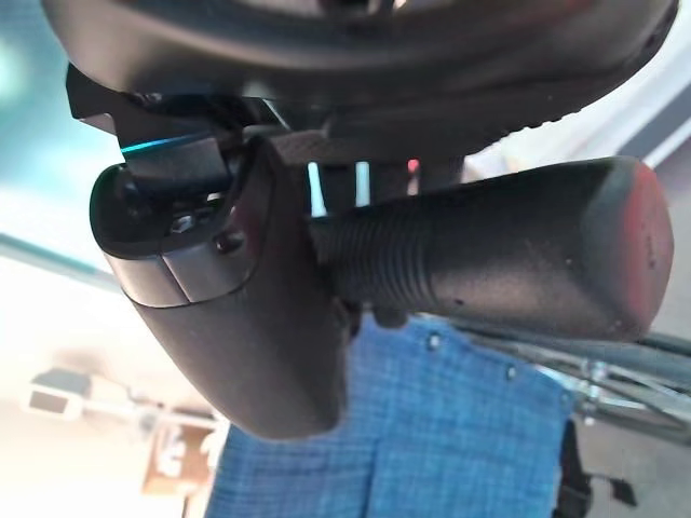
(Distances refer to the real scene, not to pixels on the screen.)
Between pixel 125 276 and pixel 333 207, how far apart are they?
6.6cm

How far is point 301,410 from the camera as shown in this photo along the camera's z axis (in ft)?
0.283

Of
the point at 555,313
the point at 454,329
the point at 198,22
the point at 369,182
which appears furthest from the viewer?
the point at 454,329

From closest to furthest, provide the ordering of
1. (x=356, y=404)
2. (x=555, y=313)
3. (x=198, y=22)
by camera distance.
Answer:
(x=198, y=22)
(x=555, y=313)
(x=356, y=404)

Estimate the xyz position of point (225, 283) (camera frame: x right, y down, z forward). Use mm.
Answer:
(-22, 2, 61)

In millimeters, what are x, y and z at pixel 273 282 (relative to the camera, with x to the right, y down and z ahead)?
(-15, 2, 67)

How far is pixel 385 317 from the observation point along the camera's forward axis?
0.430 ft

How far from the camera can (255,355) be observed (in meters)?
0.073

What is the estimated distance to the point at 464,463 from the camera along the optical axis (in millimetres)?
240

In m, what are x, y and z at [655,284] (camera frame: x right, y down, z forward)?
(0.062, 0.003, 0.064)

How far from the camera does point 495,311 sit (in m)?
0.068

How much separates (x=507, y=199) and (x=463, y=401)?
22.4 cm

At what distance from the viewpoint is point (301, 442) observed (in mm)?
167

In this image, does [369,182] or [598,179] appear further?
[369,182]

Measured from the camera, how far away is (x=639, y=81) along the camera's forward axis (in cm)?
51.9

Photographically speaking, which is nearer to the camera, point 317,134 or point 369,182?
point 317,134

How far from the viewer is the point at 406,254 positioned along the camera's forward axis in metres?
0.074

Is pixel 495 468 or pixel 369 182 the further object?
pixel 495 468

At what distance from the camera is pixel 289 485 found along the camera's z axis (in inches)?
6.19

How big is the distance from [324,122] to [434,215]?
32mm

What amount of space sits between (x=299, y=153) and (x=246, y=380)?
5.5 cm

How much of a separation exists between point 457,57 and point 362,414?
7.37 inches
